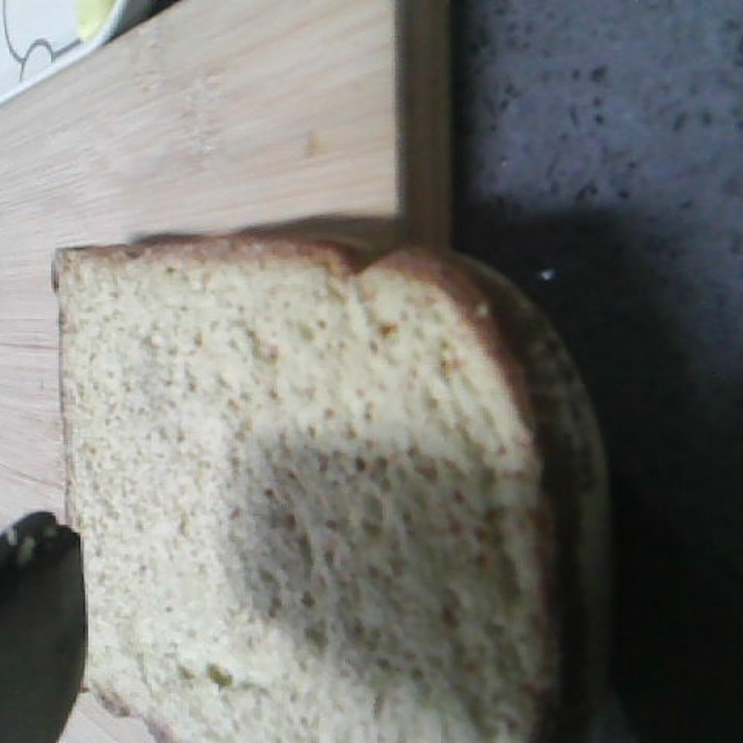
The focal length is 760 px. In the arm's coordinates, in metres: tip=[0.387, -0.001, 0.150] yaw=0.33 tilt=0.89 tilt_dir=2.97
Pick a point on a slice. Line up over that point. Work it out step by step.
Slice: at (338, 472)
Spot straight below the gripper: (370, 552)
Offset right in the image ≈ -0.006 m
Offset up in the image ≈ 0.013 m
Image right, in the arm's axes = (cos(yaw), sin(yaw)) = (cos(0.33), sin(0.33)) = (0.946, 0.324)
Image up, in the arm's axes = (-sin(yaw), cos(yaw)) = (-0.324, 0.946)
Move = offset right × image right + offset up × image up = -0.006 × (0.946, 0.324) + 0.013 × (-0.324, 0.946) = (-0.010, 0.010) m
Goal = tip + move = (0.387, -0.001) + (-0.010, 0.010) = (0.377, 0.009) m
Distance to move = √((-0.010)² + 0.010²) = 0.014 m
Already lined up (within 0.02 m)? 0.014 < 0.02, so yes
